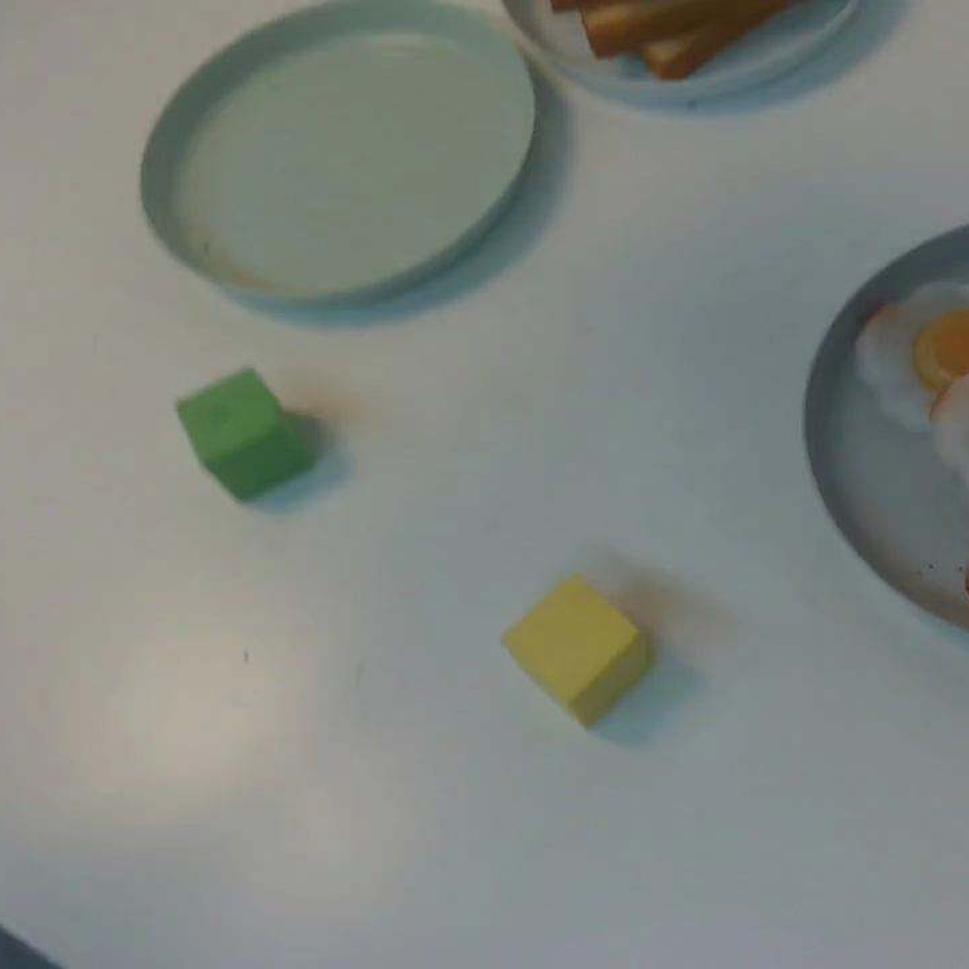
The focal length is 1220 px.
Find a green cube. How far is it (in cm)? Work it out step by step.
Position in the image: (242, 434)
Endpoints: (218, 381), (271, 487)
Span in pixels = √((271 − 218)² + (487 − 381)²) = 119 px
Real span ≈ 4.7 cm
Distance = focal length × real span ÷ span in pixels = 1220 × 4.7 ÷ 119 = 48.2 cm
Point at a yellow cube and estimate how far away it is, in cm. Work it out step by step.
Position in the image: (575, 649)
Endpoints: (536, 602), (626, 692)
Span in pixels = √((626 − 536)² + (692 − 602)²) = 127 px
Real span ≈ 4.5 cm
Distance = focal length × real span ÷ span in pixels = 1220 × 4.5 ÷ 127 = 43.2 cm
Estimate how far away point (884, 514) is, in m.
0.448
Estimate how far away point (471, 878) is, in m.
0.417
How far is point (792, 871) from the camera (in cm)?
40.2
